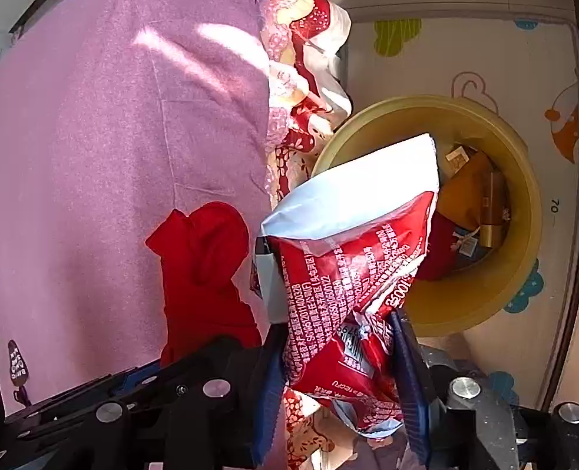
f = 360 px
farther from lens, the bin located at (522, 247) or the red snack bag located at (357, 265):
The bin.
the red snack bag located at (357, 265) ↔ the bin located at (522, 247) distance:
0.352 m.
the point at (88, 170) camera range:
0.281 m.
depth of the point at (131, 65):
0.264 m.
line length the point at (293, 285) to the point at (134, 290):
0.233 m.
